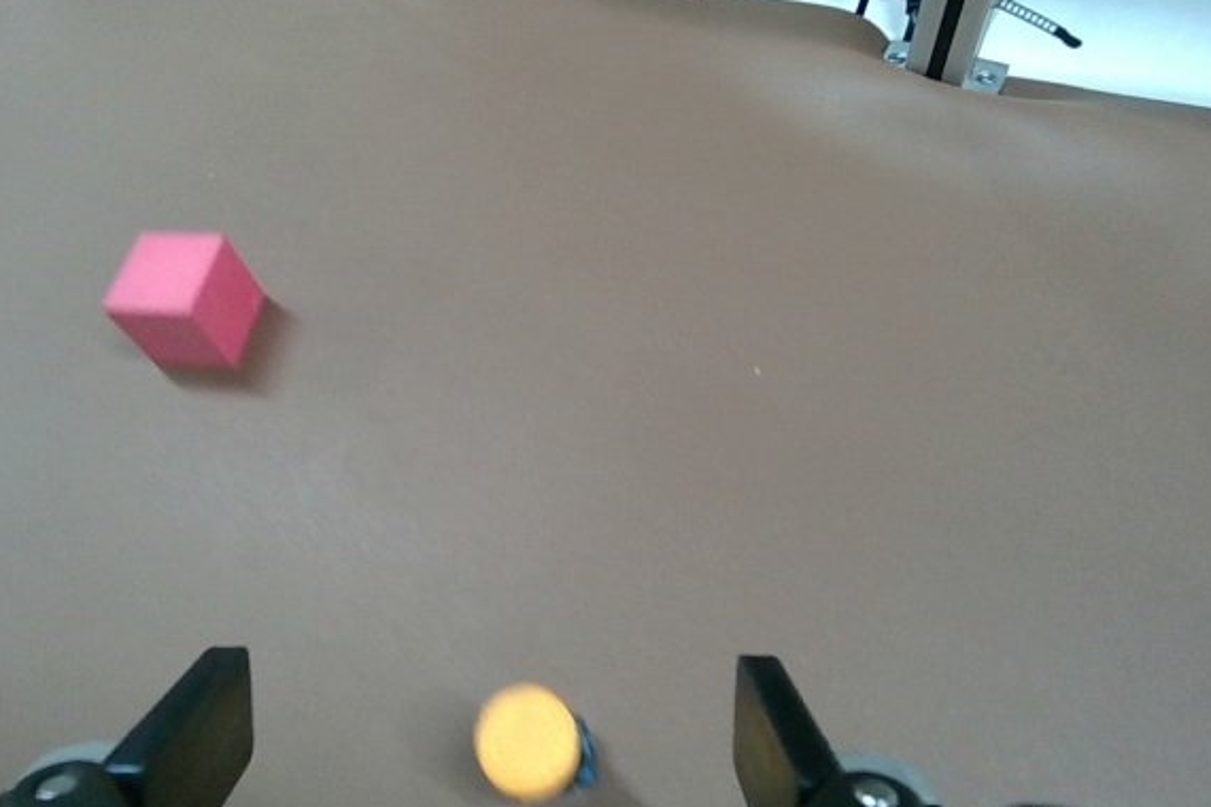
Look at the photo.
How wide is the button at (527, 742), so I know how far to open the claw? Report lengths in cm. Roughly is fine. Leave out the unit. 4
